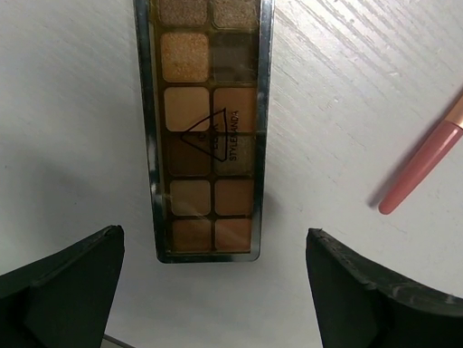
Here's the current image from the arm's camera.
### If I wanted my jaws lined up with the brown eyeshadow palette seen at (x=208, y=119), how far would I slide sideways?
left: 0.002 meters

### What distance along the pointing axis separates the jaws from the brown eyeshadow palette seen at (x=208, y=119)?
[A] 0.022 meters [B] 0.073 meters [C] 0.012 meters [D] 0.040 meters
D

